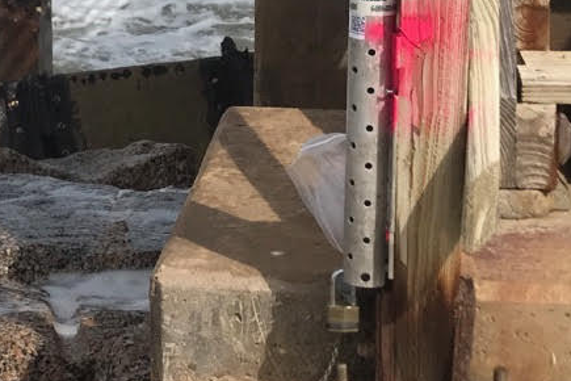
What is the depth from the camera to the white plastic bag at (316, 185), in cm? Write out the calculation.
Opposite edges: (339, 132), (339, 253)
Real span across the view ~ 19.0 cm
Span in pixels = 253 - 132 = 121 px
Focal length ~ 1560 px
Distance from the camera = focal length * real span / span in pixels = 1560 * 19.0 / 121 = 245.0 cm
